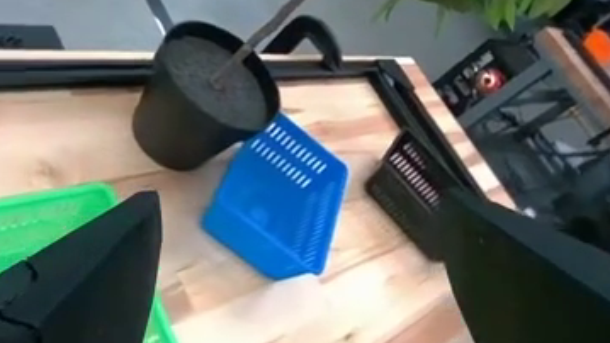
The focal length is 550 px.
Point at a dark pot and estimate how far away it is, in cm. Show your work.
Position in the image: (184, 129)
Edge pixels: (154, 57), (238, 141)
Size in the image = √((238 - 154)² + (141 - 57)²) = 119 px
Actual size ≈ 9.8 cm
Depth = focal length × actual size / size in the image = 550 × 9.8 / 119 = 45.3 cm
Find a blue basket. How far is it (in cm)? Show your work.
Position in the image: (289, 224)
Edge pixels: (231, 163), (330, 238)
Size in the image = √((330 - 231)² + (238 - 163)²) = 124 px
Actual size ≈ 12.6 cm
Depth = focal length × actual size / size in the image = 550 × 12.6 / 124 = 55.9 cm
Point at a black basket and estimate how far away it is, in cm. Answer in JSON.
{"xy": [410, 182], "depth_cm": 67.4}
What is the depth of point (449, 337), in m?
0.61
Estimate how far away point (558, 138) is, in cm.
320.3
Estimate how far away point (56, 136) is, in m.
0.46
